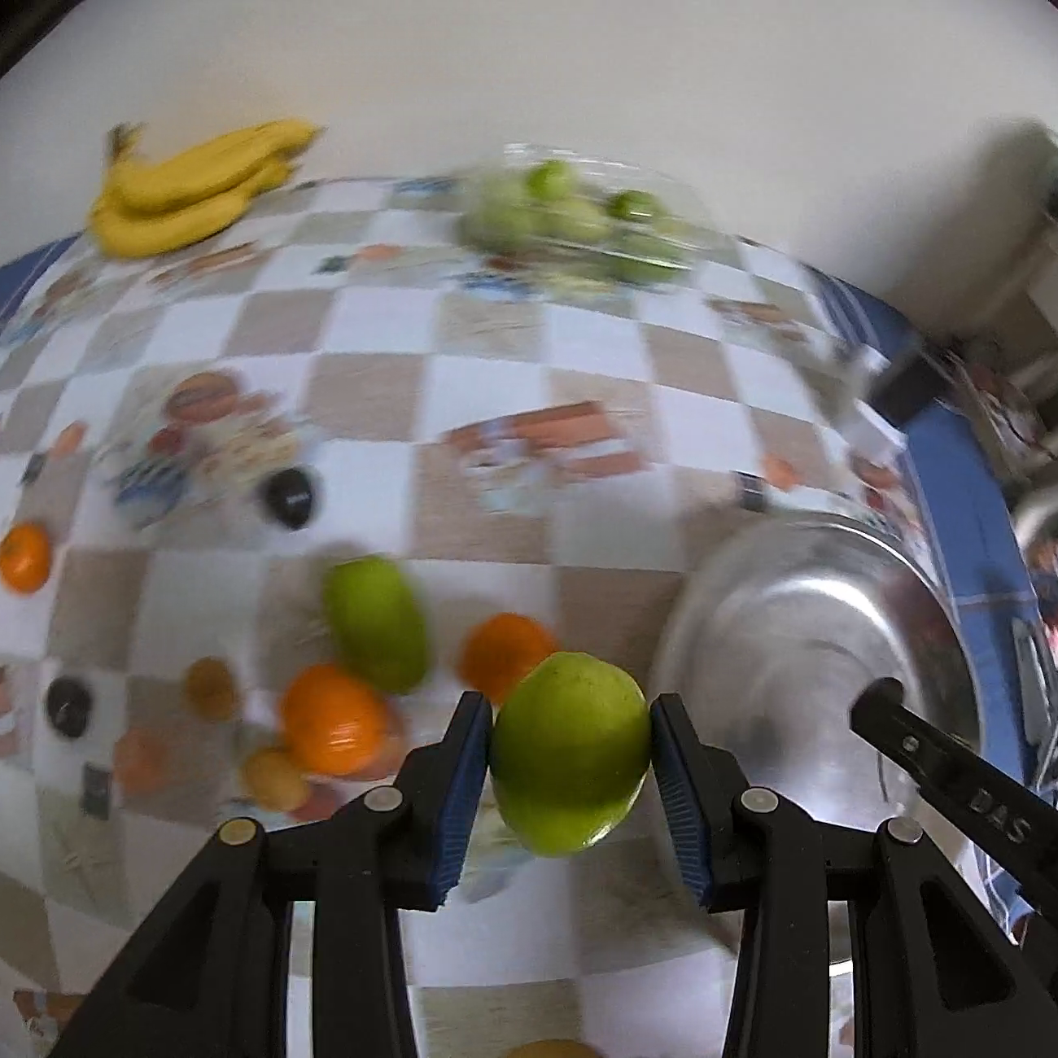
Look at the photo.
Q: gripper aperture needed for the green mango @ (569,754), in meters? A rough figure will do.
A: 0.04 meters
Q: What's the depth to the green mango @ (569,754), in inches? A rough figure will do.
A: 4 inches
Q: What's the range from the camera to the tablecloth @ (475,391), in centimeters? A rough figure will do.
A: 25 centimeters
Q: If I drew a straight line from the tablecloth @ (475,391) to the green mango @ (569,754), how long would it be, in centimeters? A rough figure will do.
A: 21 centimeters
